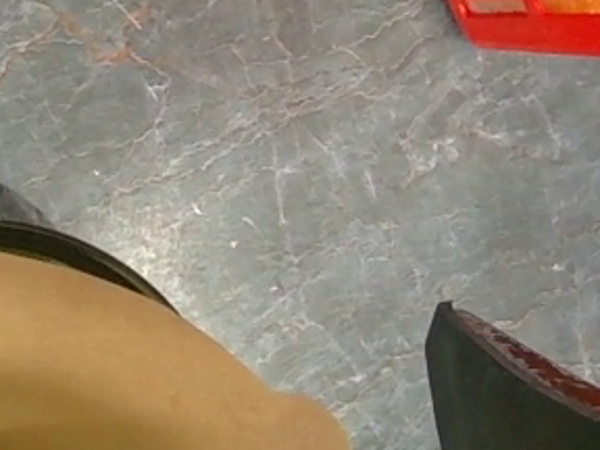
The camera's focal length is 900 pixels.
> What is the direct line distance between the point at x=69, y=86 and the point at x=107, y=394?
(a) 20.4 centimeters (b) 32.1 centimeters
(a) 20.4 centimeters
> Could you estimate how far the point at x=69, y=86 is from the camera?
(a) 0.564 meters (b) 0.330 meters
(b) 0.330 meters
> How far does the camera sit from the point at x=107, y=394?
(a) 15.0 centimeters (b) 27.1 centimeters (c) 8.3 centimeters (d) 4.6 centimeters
(a) 15.0 centimeters
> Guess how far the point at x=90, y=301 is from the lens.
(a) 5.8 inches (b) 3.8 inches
(a) 5.8 inches
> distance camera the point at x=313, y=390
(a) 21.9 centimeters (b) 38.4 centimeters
(b) 38.4 centimeters
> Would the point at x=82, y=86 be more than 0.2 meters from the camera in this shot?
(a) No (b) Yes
(b) Yes
